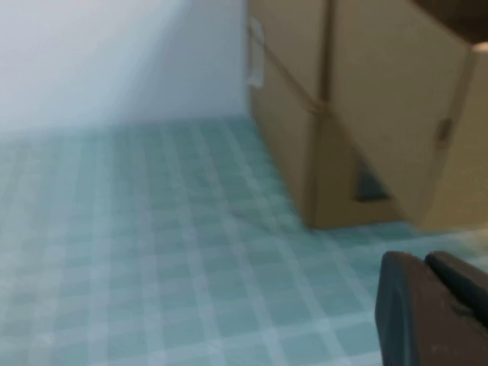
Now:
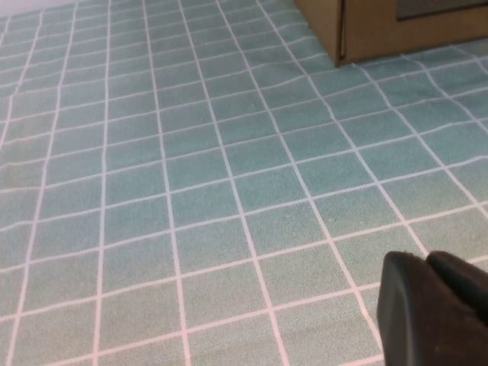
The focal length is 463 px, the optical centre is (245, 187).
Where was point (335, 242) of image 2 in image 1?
out of view
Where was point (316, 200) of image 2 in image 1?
out of view
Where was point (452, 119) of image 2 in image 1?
hidden
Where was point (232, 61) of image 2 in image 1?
[217, 214]
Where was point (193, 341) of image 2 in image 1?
out of view
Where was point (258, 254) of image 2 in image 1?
out of view
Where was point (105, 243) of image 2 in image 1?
out of view
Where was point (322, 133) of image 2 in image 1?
[290, 298]
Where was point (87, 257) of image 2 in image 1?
out of view
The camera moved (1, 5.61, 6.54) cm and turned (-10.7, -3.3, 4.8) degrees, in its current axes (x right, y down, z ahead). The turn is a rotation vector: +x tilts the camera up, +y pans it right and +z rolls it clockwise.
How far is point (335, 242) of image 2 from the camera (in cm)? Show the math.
Same point in image 1: out of view, so can't triangulate
Depth ≈ 26.7 cm
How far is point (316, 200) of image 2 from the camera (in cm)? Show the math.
Same point in image 1: out of view, so can't triangulate
Depth ≈ 29.3 cm
